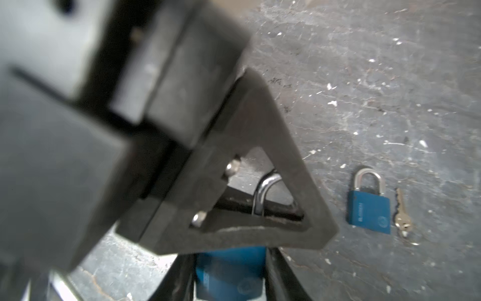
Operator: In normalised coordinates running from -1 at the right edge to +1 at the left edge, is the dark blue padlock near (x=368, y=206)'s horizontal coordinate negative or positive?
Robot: negative
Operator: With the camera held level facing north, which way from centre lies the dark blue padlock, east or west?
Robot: east
